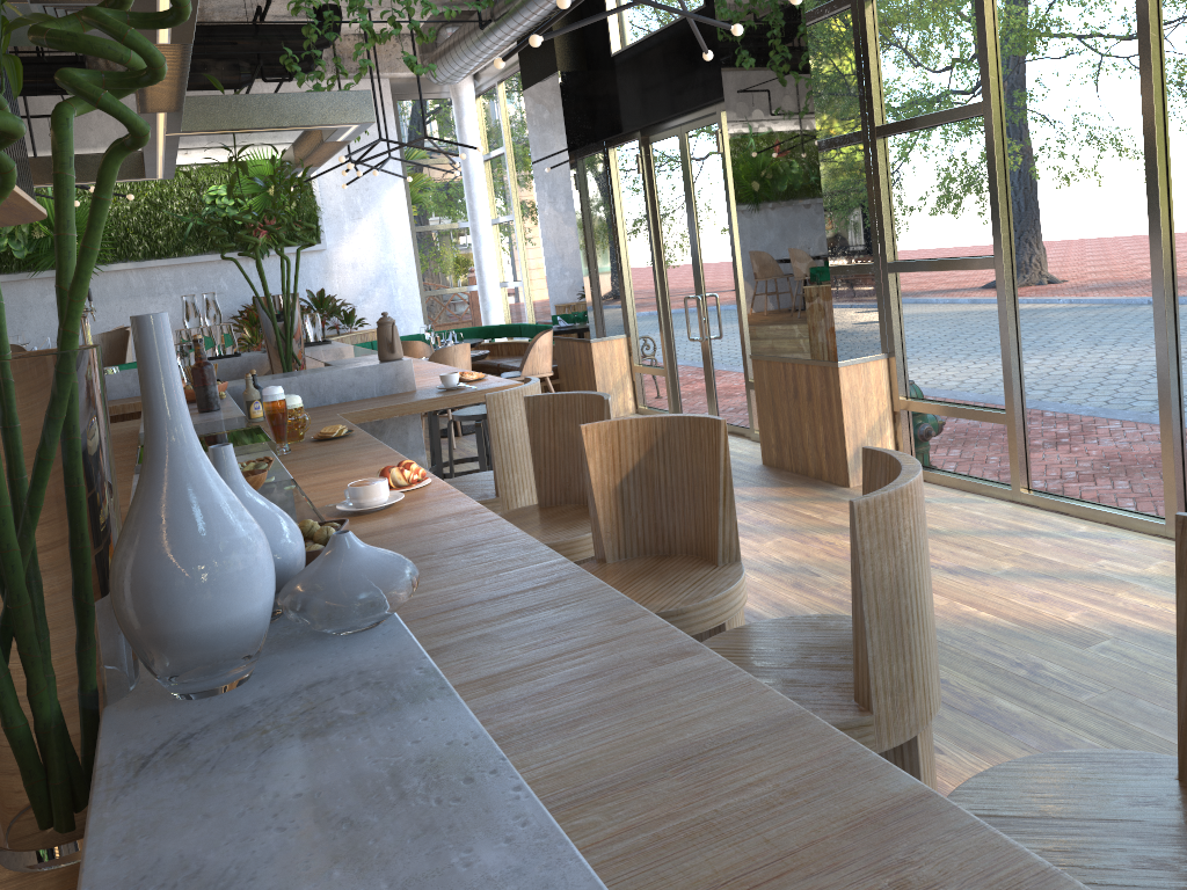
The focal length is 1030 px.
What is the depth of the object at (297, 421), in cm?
368.3
